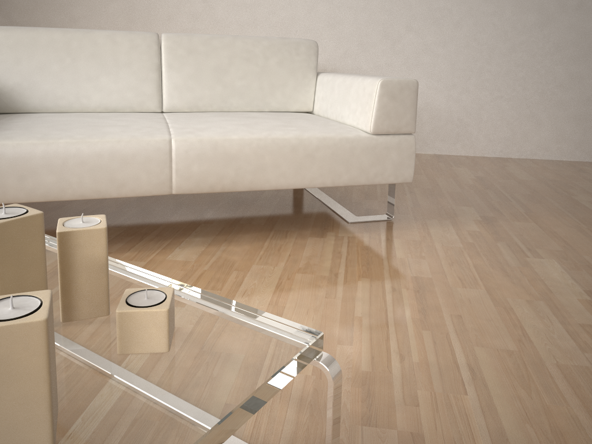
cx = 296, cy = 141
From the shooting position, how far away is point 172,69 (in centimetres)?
218

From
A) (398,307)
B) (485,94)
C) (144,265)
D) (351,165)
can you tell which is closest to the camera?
(398,307)

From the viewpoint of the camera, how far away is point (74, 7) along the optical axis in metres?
3.81

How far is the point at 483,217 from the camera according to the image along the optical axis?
2.14 metres

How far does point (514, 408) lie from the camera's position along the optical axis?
944 millimetres

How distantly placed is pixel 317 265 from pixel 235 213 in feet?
1.99

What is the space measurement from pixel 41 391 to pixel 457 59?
340 cm

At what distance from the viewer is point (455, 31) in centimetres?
347

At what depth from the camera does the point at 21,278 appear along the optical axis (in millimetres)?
623

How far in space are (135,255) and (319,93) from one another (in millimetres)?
1106

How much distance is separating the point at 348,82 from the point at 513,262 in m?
0.89

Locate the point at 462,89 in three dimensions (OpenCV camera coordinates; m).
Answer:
(1.16, -0.36, 3.52)

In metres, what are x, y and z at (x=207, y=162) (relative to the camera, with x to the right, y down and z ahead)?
(-0.29, 0.07, 1.65)

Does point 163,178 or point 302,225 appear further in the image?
point 302,225

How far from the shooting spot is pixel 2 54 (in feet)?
6.55

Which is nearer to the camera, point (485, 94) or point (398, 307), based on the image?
point (398, 307)

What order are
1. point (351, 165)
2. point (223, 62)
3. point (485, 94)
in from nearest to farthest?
point (351, 165)
point (223, 62)
point (485, 94)

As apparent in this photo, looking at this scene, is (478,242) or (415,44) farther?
(415,44)

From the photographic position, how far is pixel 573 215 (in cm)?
219

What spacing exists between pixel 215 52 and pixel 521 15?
7.36 feet

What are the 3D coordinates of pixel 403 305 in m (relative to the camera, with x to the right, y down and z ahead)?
(0.28, 0.43, 1.34)

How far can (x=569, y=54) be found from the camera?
3.39m

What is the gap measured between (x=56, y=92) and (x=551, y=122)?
10.1 ft
